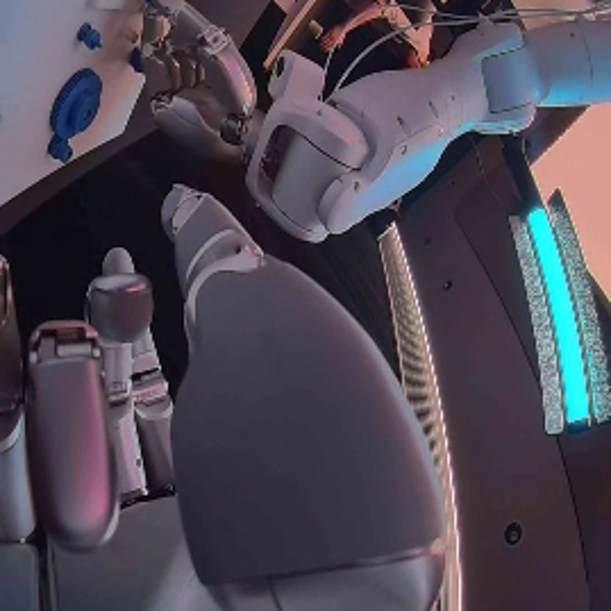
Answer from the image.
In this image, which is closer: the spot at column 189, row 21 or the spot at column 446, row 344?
spot at column 189, row 21
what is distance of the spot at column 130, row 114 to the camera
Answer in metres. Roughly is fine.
0.36
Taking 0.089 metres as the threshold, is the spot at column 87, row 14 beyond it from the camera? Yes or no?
yes
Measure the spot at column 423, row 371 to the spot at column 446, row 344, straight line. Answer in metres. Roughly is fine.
0.20
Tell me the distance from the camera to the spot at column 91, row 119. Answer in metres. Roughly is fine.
0.23
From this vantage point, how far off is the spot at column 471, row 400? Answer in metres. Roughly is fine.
1.58
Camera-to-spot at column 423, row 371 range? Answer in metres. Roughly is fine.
1.93
